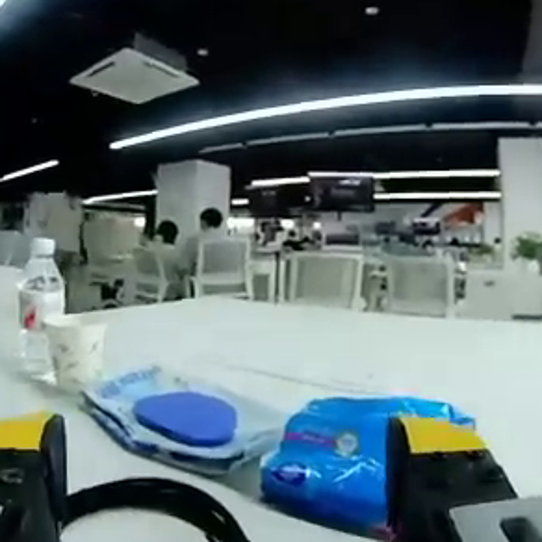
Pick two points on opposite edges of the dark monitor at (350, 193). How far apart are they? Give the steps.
Actual size ≈ 60.4 cm
Edge pixels: (310, 193), (374, 193)
Apparent size = 374 − 310 = 64 px
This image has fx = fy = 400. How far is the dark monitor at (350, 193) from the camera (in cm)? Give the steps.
Depth = focal length × actual size ÷ apparent size = 400 × 60.4 ÷ 64 = 377.5 cm
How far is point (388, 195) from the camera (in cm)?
538.0
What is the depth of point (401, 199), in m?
5.36
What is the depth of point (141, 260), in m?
4.13
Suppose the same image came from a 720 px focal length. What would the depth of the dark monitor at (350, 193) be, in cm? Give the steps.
Depth = focal length × actual size ÷ apparent size = 720 × 60.4 ÷ 64 = 679.5 cm
